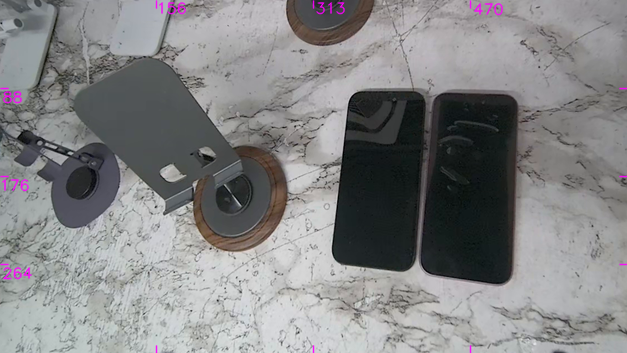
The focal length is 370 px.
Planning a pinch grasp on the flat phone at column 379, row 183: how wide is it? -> Roughly 7.1 cm
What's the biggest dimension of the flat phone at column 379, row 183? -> Roughly 14.9 cm
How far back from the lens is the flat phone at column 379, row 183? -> Roughly 32.8 cm
